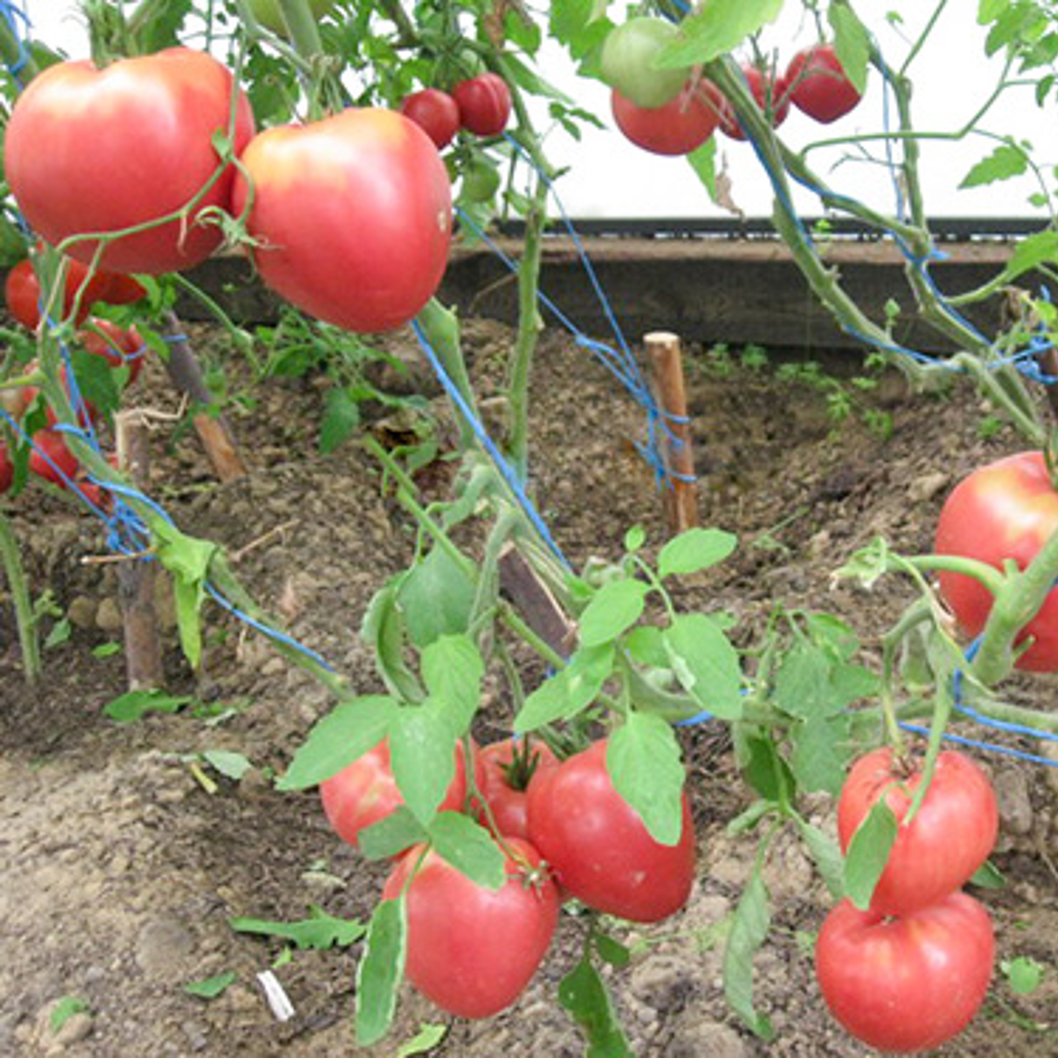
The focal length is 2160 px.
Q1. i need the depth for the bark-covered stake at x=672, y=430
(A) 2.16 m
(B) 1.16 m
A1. A

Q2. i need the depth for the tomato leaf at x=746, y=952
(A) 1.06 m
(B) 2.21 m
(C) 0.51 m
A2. A

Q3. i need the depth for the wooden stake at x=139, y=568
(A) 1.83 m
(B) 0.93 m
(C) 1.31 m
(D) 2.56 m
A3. A

